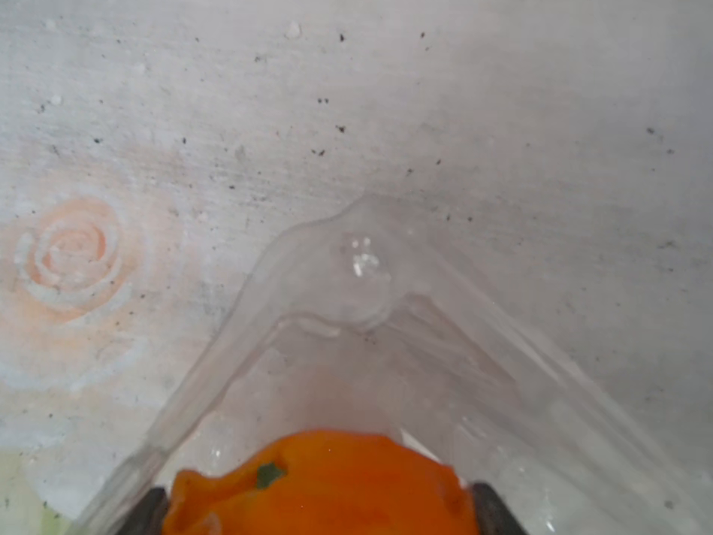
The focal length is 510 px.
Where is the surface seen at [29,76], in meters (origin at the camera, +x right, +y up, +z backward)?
(-0.112, 0.061, -0.159)

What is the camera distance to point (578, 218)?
0.16 metres

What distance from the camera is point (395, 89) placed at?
0.16 meters

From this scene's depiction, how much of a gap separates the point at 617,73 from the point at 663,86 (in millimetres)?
14

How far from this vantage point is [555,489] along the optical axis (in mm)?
158

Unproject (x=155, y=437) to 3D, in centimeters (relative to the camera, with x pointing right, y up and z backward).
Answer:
(-6.2, -4.8, -15.6)

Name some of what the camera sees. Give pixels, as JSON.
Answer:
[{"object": "open clear container", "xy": [358, 279]}]

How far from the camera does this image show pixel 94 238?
6.21 inches

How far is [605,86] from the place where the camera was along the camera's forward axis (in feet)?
0.54

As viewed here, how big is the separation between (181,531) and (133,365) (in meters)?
0.08

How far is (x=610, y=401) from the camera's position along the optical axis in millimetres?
160

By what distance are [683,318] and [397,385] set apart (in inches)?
3.44

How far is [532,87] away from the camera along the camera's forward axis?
16.4cm

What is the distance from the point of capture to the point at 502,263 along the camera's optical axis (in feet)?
0.53

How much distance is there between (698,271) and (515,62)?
0.08 meters
